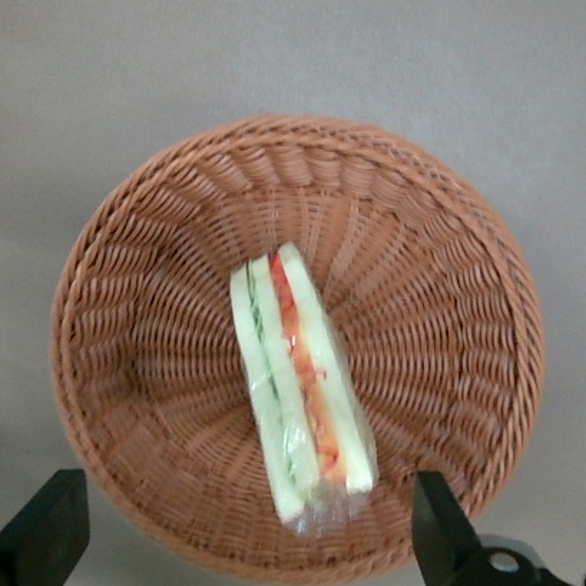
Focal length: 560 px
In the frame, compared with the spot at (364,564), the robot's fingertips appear higher.
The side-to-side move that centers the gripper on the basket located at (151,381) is 3 in left.
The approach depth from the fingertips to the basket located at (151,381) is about 8 in.
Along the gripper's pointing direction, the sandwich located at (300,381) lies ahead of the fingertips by 5 in.
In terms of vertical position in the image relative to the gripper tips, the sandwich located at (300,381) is further up.
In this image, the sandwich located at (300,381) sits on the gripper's right.
